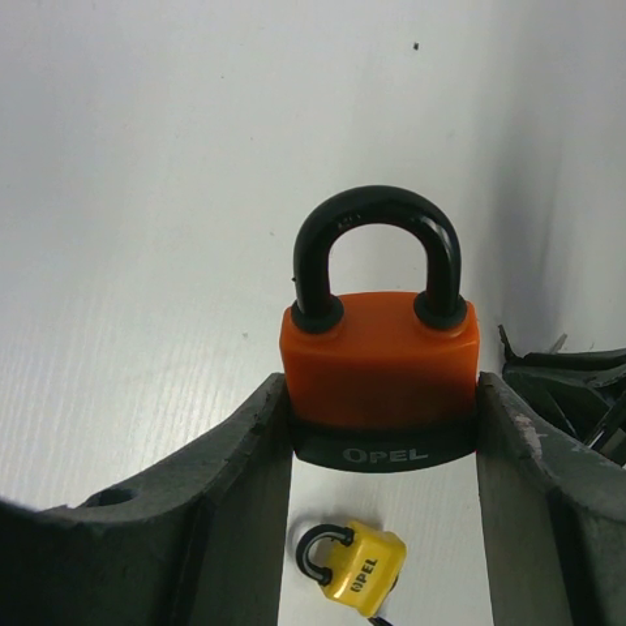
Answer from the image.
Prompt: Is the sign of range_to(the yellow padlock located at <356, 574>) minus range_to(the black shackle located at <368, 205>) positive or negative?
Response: positive

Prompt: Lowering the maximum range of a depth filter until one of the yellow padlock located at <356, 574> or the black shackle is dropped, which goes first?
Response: the yellow padlock

